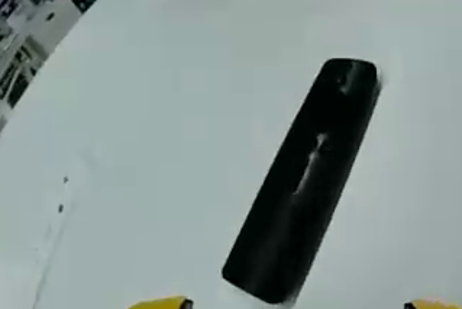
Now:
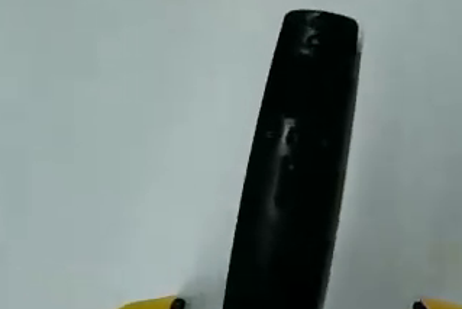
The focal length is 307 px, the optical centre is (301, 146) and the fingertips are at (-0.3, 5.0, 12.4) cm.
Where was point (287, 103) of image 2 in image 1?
[311, 121]
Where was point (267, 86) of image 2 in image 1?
[298, 115]
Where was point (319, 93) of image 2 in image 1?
[336, 115]
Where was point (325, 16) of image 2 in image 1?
[352, 60]
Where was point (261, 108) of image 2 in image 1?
[289, 131]
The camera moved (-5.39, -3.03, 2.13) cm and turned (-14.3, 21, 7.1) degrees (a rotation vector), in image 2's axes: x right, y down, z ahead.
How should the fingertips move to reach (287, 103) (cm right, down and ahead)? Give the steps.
Same point in image 1: (311, 121)
Lens distortion: small
Corrected for the turn = (311, 121) rotated by (14.3, -21, -7.1) degrees = (182, 42)
Parallax in x = 182 - 287 = -105 px
Pixels from centre = 182 - 301 = -119 px
Depth = (focal length × move right - pixels from centre × move ahead) / parallax = (307 × (-5.39) - (-119) × 2.13) / (-105) = (-1654.73 - (-253.47)) / (-105) = -1401.26 / (-105) = 13.3 cm
Right of the camera = (x - centre x) × depth / focal length = (287 - 301) × 13.3 / 307 = -0.6 cm
Down from the camera = (y - centre y) × depth / focal length = (103 - 146) × 13.3 / 307 = -1.9 cm
Offset = (right, down, depth) - fingertips = (-0.6, -1.9, 13.3) - (-0.3, 5.0, 12.4) = (-0.3, -6.9, 0.9) cm
Between the fingers? no
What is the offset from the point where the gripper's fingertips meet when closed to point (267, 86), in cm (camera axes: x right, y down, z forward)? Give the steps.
Same point in image 1: (298, 115)
Lens distortion: small
Corrected for the turn = (298, 115) rotated by (14.3, -21, -7.1) degrees = (166, 36)
Parallax in x = 166 - 267 = -101 px
Pixels from centre = 166 - 301 = -135 px
Depth = (focal length × move right - pixels from centre × move ahead) / parallax = (307 × (-5.39) - (-135) × 2.13) / (-101) = (-1654.73 - (-287.55)) / (-101) = -1367.18 / (-101) = 13.5 cm
Right of the camera = (x - centre x) × depth / focal length = (267 - 301) × 13.5 / 307 = -1.5 cm
Down from the camera = (y - centre y) × depth / focal length = (86 - 146) × 13.5 / 307 = -2.6 cm
Offset = (right, down, depth) - fingertips = (-1.5, -2.6, 13.5) - (-0.3, 5.0, 12.4) = (-1.2, -7.6, 1.1) cm
Between the fingers? no
